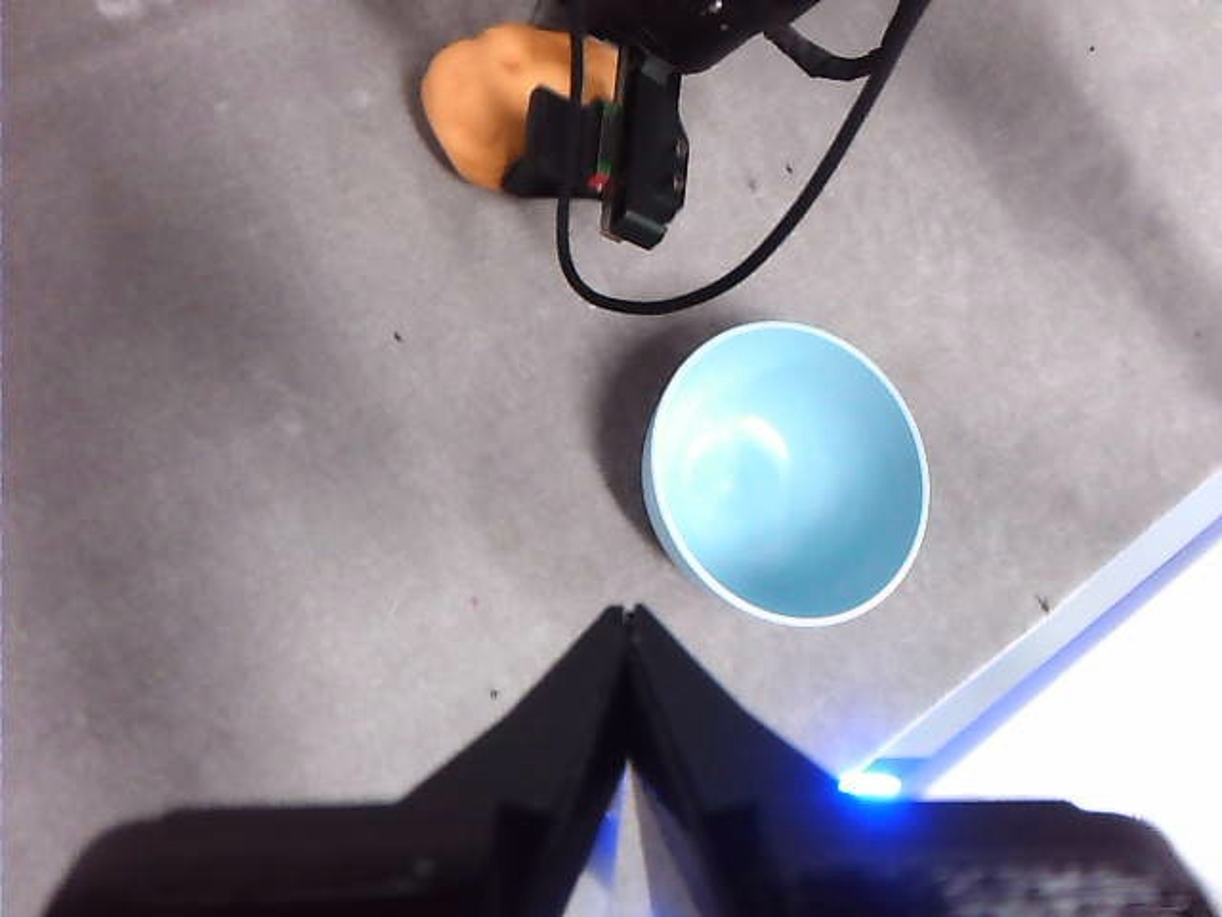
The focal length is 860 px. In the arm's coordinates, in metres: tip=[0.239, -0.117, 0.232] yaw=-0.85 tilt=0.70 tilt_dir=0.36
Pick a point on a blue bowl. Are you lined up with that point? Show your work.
Blue bowl: pixel (787, 472)
Going straight down, the gripper lands at: (459, 698)
Gap right in the picture: about 0.139 m
Gap up in the picture: about 0.098 m
Picture right, in the arm's axes = (cos(yaw), sin(yaw)) = (cos(-0.85), sin(-0.85)) = (0.660, -0.751)
Picture up, in the arm's axes = (-sin(yaw), cos(yaw)) = (0.751, 0.660)
Move = gap right * picture right + gap up * picture up = 0.139 * (0.660, -0.751) + 0.098 * (0.751, 0.660) = (0.165, -0.040) m
New position = tip + move = (0.239, -0.117) + (0.165, -0.040) = (0.404, -0.157) m
Length of the move = sqrt(0.165^2 + (-0.040)^2) = 0.170 m
Lined up (within 0.02 m)? 0.170 >= 0.02, so no
